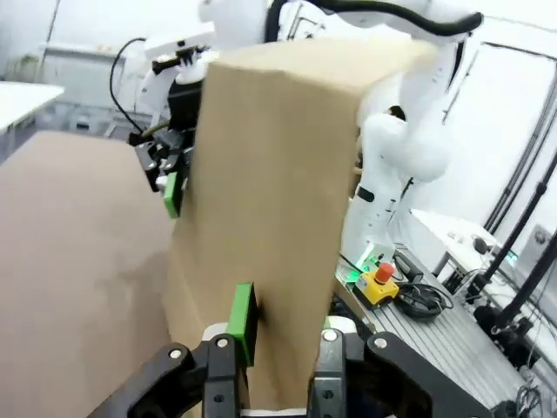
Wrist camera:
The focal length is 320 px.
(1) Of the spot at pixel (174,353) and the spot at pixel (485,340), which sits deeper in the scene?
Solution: the spot at pixel (485,340)
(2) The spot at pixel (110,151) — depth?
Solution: approx. 62.7cm
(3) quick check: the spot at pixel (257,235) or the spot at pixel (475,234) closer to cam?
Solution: the spot at pixel (257,235)
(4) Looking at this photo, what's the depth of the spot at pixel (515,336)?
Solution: approx. 64.1cm
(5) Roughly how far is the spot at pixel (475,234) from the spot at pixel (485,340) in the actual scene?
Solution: approx. 60.3cm
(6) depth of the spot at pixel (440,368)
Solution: approx. 56.9cm
